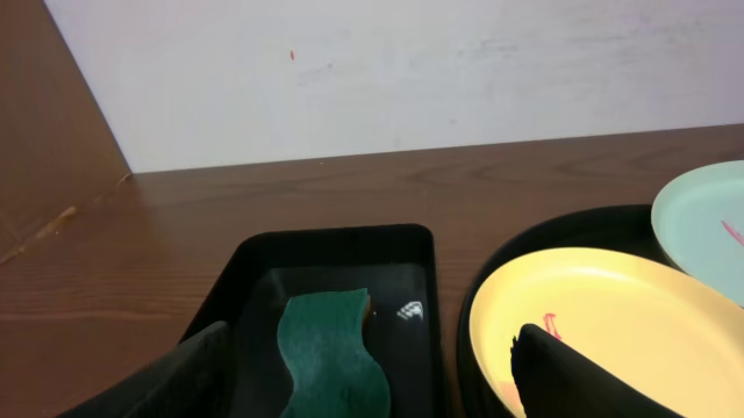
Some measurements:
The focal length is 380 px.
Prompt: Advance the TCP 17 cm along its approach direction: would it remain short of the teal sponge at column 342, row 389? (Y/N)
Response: N

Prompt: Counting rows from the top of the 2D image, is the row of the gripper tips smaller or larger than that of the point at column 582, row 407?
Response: The row number is smaller for the gripper tips.

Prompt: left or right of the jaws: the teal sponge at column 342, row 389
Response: I'd say left.

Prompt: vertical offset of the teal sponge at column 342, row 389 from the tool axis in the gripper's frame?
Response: Go 12.9 cm down.

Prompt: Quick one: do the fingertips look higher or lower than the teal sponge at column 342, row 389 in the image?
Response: In the image, the fingertips appear higher than the teal sponge at column 342, row 389.

